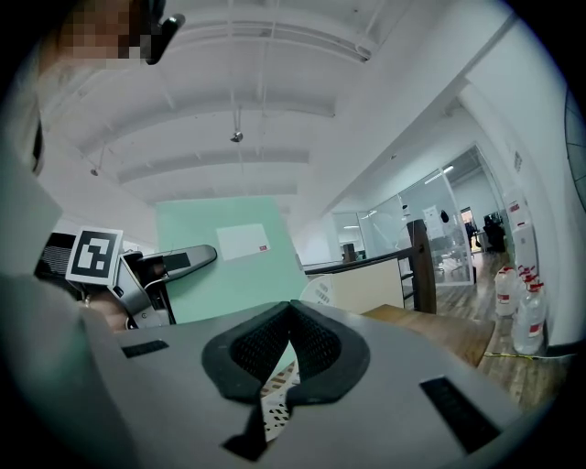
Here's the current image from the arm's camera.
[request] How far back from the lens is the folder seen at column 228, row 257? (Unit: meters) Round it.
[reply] around 0.21 m
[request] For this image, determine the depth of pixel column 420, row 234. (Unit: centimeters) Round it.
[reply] around 112 cm
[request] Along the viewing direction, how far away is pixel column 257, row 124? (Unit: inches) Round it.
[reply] around 87 in
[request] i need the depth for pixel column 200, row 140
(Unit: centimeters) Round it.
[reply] around 226 cm
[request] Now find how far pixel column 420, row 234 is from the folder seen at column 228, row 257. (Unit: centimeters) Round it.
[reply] around 169 cm
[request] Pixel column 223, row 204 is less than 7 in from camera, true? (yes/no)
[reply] no
